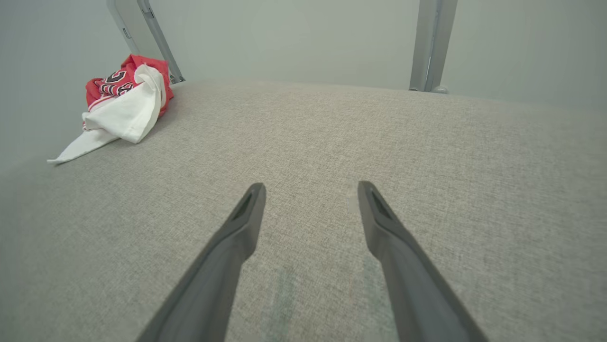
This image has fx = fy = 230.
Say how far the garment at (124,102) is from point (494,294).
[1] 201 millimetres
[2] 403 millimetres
2
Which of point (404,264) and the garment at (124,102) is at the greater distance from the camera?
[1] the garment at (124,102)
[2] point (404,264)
1
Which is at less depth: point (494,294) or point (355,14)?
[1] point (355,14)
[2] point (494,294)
2
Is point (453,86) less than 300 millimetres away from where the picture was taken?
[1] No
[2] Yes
1
